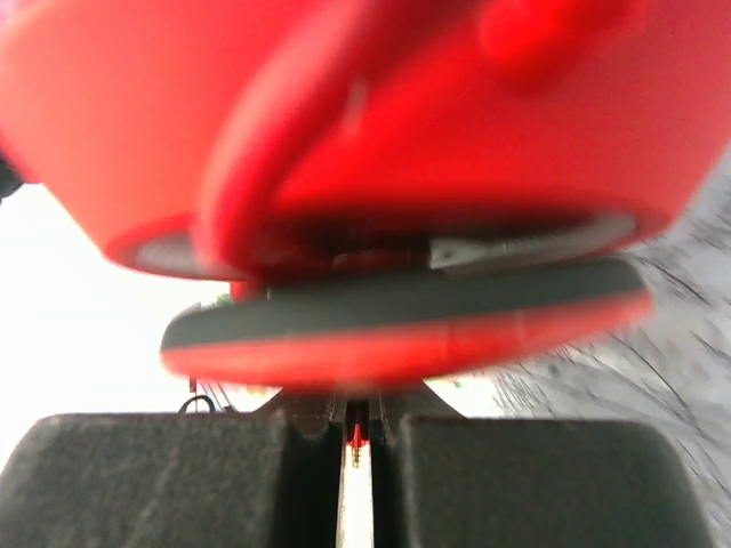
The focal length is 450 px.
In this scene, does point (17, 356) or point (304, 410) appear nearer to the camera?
point (304, 410)

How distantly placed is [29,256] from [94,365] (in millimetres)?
185

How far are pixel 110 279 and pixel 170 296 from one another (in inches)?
3.52

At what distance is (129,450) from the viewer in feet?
0.10

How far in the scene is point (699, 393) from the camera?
0.381ft

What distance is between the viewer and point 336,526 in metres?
0.07

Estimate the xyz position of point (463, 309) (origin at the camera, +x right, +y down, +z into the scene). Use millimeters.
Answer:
(14, 4, 65)

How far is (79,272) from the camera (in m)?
0.64

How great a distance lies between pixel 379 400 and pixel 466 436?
5.5 cm

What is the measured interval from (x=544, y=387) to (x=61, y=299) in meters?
0.69

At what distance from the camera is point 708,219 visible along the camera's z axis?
113 millimetres

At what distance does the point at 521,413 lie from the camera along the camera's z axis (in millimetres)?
166

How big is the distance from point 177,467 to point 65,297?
74.0 cm

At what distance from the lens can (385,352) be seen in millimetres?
66

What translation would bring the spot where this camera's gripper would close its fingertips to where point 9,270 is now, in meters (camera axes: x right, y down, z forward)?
(-0.481, -0.031, 0.451)

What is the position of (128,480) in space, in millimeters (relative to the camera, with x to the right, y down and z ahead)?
(-16, 14, 31)

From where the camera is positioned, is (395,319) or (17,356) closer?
(395,319)

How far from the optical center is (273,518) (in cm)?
3.4

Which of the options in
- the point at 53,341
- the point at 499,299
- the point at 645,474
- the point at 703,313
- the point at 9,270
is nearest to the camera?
the point at 645,474

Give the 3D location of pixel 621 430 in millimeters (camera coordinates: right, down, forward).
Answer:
(19, 11, 33)

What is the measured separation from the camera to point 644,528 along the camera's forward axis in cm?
2.9

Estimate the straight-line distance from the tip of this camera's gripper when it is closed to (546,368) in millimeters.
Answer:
66

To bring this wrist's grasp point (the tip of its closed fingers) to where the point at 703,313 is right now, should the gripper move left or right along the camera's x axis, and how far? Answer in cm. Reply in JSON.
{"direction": "right", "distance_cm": 8.8}

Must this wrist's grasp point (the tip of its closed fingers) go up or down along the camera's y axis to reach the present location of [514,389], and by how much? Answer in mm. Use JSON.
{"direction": "down", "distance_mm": 23}

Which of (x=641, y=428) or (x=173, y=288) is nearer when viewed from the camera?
(x=641, y=428)

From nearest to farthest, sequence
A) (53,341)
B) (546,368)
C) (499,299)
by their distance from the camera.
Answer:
1. (499,299)
2. (546,368)
3. (53,341)

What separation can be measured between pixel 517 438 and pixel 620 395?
12.4 cm
